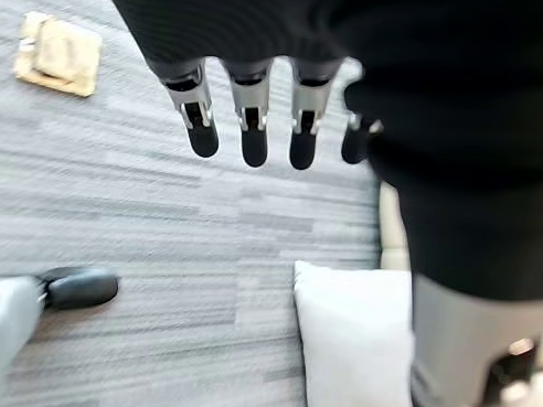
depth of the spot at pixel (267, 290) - 29.0 in
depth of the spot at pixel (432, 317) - 2.6 in
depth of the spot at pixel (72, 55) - 23.8 in
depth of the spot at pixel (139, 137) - 25.4 in
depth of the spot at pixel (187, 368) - 25.5 in
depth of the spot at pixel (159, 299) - 25.0 in
